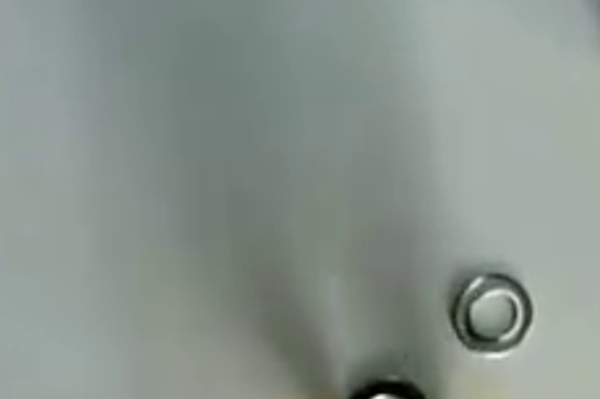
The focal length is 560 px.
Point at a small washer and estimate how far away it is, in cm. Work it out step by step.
Pixel: (489, 306)
Opposite edges: (463, 343), (520, 286)
Size in pixels = √((520 - 463)² + (343 - 286)²) = 81 px
Actual size ≈ 1.8 cm
Distance = focal length × actual size / size in pixels = 560 × 1.8 / 81 = 12.4 cm
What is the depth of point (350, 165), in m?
0.13
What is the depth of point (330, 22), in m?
0.13
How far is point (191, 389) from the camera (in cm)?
12.0
